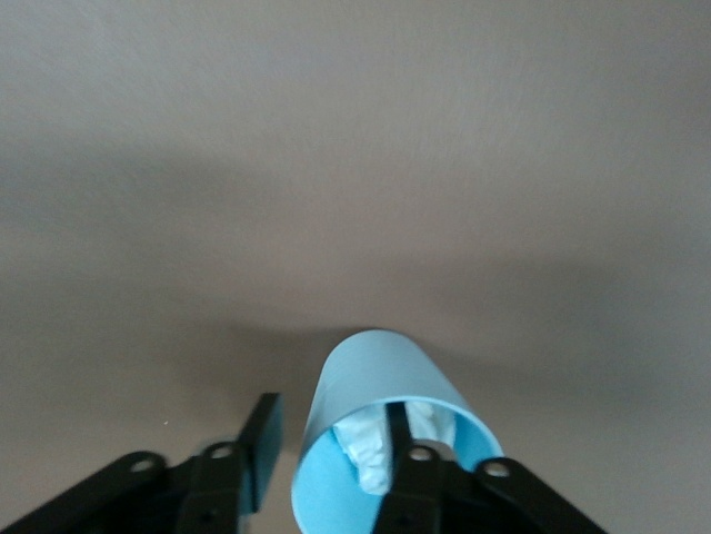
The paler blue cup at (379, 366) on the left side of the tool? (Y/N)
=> N
